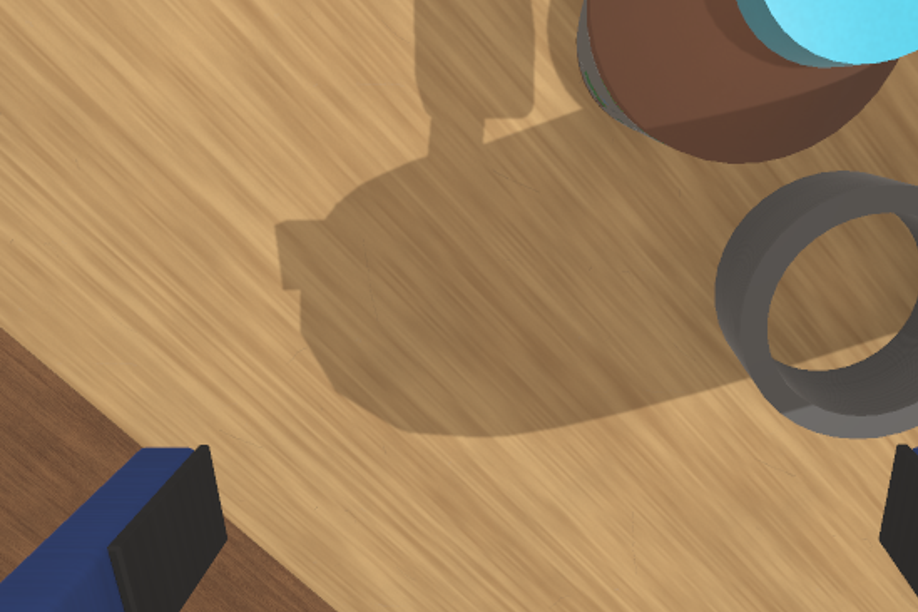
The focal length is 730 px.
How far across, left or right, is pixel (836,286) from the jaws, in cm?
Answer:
Right: 12.1 cm
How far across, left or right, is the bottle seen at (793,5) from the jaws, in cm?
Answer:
Right: 3.0 cm
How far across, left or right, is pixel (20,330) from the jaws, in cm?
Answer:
Left: 23.5 cm
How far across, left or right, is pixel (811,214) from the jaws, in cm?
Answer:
Right: 9.0 cm
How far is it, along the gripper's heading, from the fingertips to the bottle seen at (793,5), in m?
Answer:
0.022 m
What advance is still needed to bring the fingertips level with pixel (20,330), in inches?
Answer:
8.7 in
